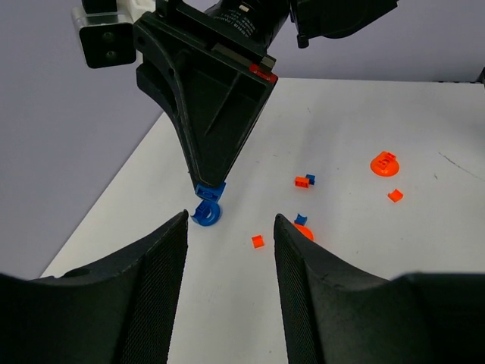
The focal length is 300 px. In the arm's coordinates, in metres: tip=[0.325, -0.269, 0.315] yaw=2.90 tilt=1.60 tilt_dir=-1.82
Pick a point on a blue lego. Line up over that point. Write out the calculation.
Blue lego: pixel (208, 212)
Where the gripper would land: (288, 352)
Offset right in the picture ≈ -0.120 m
Offset up in the picture ≈ 0.219 m
Picture right, in the arm's axes = (cos(yaw), sin(yaw)) = (cos(2.90), sin(2.90)) = (-0.971, 0.239)
Picture up, in the arm's axes = (-sin(yaw), cos(yaw)) = (-0.239, -0.971)
Move = offset right · picture right + offset up · picture up = -0.120 · (-0.971, 0.239) + 0.219 · (-0.239, -0.971) = (0.064, -0.241) m
Goal = tip + move = (0.325, -0.269) + (0.064, -0.241) = (0.389, -0.510) m
Distance to move = √(0.064² + (-0.241)²) = 0.249 m
Lined up to begin with (within 0.02 m)? 0.249 ≥ 0.02, so no
